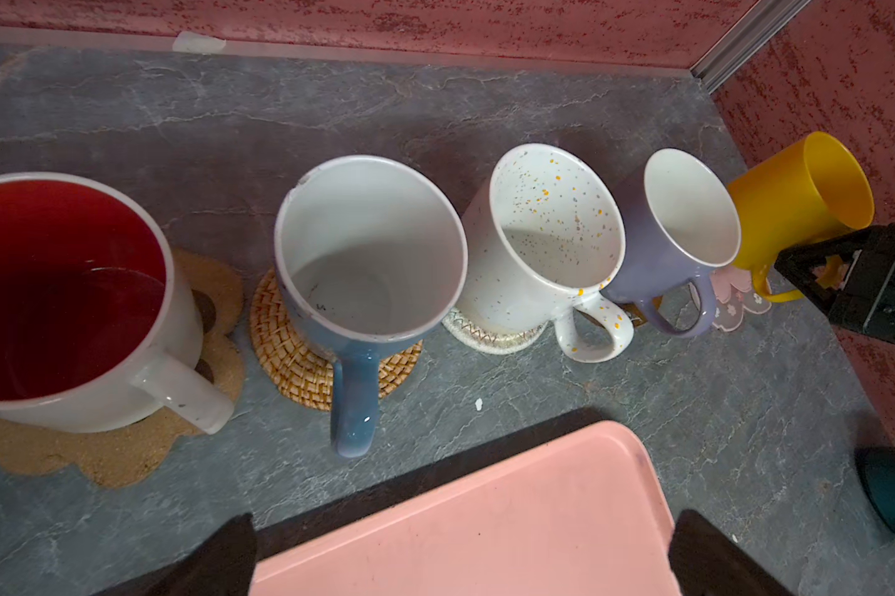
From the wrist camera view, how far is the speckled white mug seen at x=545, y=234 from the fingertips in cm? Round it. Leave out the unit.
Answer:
24
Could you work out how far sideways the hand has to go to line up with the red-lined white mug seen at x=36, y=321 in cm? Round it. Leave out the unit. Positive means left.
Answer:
+21
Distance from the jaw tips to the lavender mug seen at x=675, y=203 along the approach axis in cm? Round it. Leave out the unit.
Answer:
27
